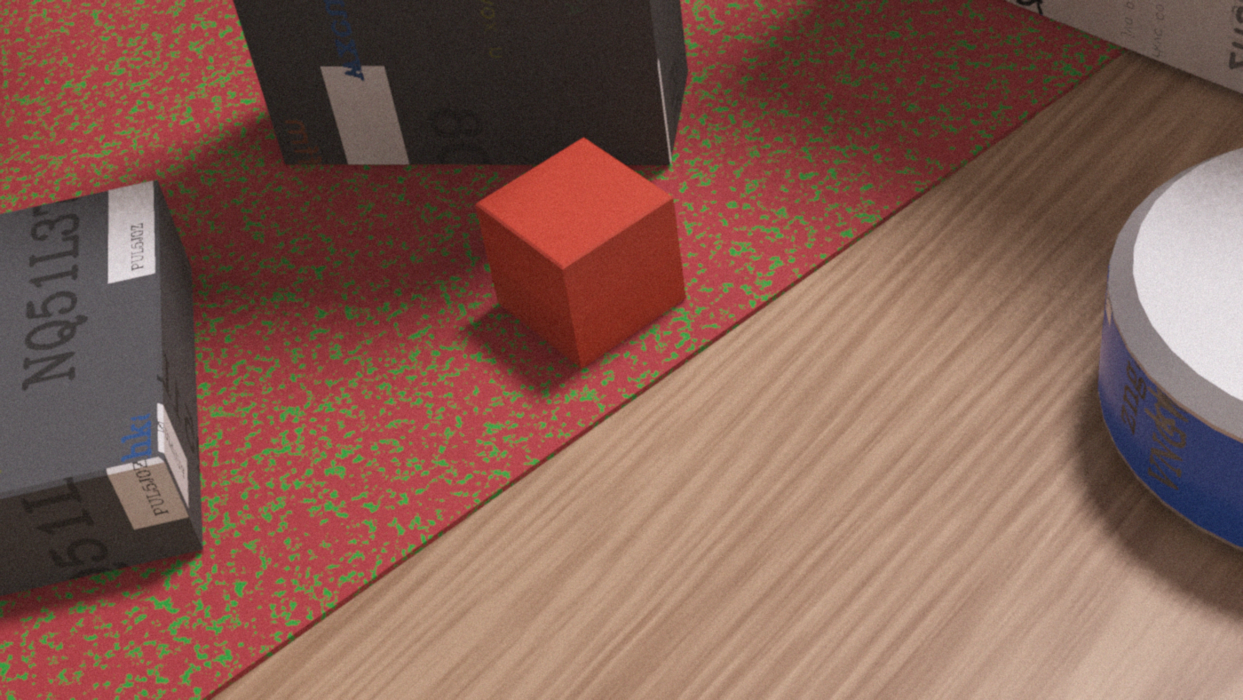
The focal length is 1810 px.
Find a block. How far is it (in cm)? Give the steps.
Position in the image: (582, 250)
Edge pixels: (531, 170), (638, 329)
Size in pixels = sqrt((638 - 531)**2 + (329 - 170)**2) = 192 px
True size ~ 3.9 cm
Depth = focal length * true size / size in pixels = 1810 * 3.9 / 192 = 36.8 cm
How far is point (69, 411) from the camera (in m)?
0.338
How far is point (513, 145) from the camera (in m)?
0.412
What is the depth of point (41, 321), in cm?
35.7
